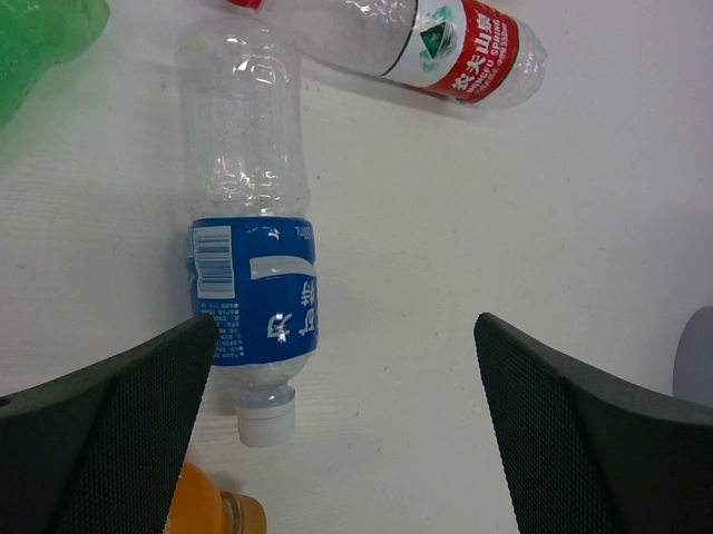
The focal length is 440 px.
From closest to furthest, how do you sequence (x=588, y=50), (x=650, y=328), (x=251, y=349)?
(x=251, y=349) → (x=588, y=50) → (x=650, y=328)

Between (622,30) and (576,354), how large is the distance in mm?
356

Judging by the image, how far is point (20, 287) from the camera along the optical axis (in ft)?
0.666

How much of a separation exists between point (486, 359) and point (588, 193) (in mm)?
361

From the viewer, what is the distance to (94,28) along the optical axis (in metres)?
0.192

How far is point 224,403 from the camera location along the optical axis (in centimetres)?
24.9

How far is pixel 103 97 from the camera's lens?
0.727 ft

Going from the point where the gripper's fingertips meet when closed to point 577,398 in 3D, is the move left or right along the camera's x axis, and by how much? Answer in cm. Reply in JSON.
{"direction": "right", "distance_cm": 4.8}

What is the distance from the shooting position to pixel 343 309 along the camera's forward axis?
0.289 m

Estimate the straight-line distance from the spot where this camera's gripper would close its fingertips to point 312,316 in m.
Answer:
0.074

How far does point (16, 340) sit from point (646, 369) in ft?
1.819

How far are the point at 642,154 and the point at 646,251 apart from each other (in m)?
0.110

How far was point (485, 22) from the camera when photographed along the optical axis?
27.4 cm

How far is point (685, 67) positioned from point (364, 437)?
598 mm

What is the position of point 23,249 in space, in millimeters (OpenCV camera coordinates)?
(-162, -10, 204)

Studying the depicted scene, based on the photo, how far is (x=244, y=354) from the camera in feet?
0.661

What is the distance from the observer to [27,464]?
0.069 meters

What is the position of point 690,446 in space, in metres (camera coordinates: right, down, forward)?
(0.040, 0.021, 0.052)

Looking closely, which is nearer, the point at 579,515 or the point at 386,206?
the point at 579,515

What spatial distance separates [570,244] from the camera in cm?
41.3

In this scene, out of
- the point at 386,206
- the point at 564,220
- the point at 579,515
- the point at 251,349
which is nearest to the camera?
the point at 579,515

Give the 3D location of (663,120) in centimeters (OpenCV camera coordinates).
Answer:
(35.5, -17.8, 50.8)

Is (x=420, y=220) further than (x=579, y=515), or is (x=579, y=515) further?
(x=420, y=220)

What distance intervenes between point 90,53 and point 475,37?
219 mm

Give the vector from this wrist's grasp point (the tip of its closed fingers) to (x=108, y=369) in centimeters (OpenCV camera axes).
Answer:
(-5.1, -0.1, -4.9)

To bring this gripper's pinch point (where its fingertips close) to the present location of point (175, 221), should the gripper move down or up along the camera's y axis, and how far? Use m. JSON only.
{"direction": "up", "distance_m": 0.051}
